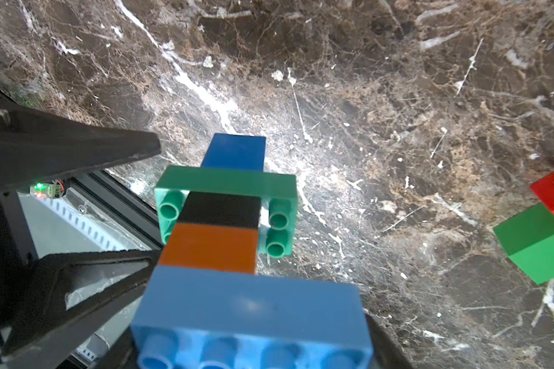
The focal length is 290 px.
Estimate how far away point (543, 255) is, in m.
0.20
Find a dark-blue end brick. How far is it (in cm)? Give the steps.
Location: (235, 151)
Opposite edges: (207, 149), (264, 154)
Apparent size = √((264 - 207)² + (154 - 149)²) = 57 px
True size ≈ 3.1 cm
Depth = focal length · true size / apparent size = 290 · 3.1 / 57 = 15.8 cm
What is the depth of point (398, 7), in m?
0.20
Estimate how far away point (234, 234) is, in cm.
10.6
